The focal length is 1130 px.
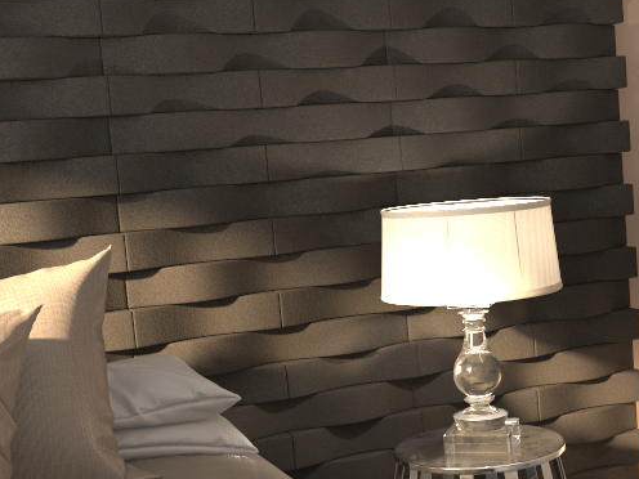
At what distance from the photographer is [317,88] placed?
10.3 feet

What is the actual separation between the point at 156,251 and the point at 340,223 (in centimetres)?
53

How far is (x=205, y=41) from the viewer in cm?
300

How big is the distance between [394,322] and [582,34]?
1058mm

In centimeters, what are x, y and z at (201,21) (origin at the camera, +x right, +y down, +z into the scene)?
(-30, -57, 302)

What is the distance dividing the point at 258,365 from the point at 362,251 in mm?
430

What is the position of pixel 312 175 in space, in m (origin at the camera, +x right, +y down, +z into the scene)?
(-0.02, -0.18, 3.15)

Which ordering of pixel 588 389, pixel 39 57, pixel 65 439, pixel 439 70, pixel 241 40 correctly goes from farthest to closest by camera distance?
pixel 588 389
pixel 439 70
pixel 241 40
pixel 39 57
pixel 65 439

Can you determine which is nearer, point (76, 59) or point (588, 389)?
point (76, 59)

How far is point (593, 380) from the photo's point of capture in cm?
353

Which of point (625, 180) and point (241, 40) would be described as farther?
point (625, 180)

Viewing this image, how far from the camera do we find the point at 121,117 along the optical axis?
9.73 feet

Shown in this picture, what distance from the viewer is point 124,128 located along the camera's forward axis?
9.73 ft

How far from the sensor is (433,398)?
3315 millimetres

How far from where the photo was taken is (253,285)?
3.10 meters

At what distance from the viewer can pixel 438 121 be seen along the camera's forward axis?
3.27 metres

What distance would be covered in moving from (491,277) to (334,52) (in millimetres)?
846

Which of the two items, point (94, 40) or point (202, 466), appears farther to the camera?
point (94, 40)

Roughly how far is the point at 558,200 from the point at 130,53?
53.3 inches

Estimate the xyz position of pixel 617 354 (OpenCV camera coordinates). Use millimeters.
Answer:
(951, 367, 3547)

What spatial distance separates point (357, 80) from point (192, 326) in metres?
0.82

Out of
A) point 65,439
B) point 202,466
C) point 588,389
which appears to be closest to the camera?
point 65,439

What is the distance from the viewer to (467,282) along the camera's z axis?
2.66 meters
